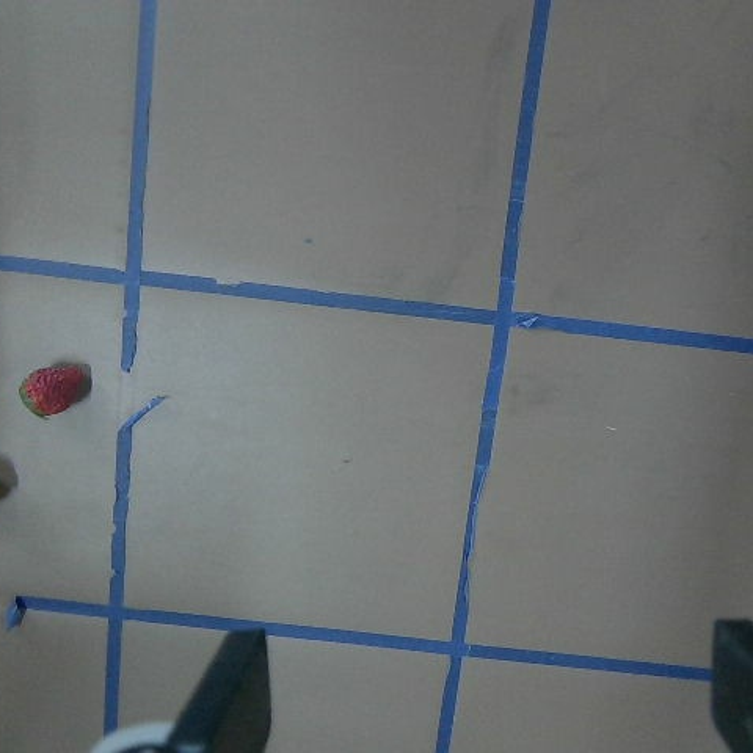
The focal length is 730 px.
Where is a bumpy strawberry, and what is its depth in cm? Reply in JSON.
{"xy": [54, 388], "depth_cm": 46.5}
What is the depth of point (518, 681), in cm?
52.5
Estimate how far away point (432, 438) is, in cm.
49.4
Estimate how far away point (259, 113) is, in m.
0.459
